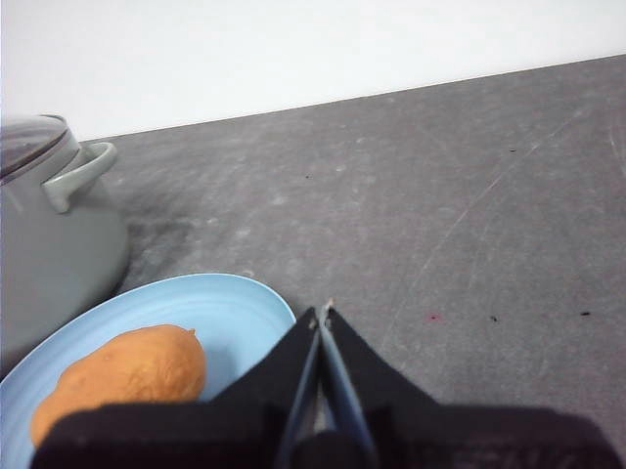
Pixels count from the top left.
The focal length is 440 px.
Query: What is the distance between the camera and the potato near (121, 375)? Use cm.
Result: Its depth is about 22.6 centimetres.
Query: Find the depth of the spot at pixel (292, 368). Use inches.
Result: 3.6 inches, roughly.
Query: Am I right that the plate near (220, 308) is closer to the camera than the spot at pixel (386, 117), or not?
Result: Yes
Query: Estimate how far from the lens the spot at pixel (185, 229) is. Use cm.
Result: Estimated at 47.1 centimetres.
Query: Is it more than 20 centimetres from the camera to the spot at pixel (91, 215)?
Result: Yes
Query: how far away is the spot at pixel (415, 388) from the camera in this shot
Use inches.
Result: The spot at pixel (415, 388) sits about 3.4 inches away.
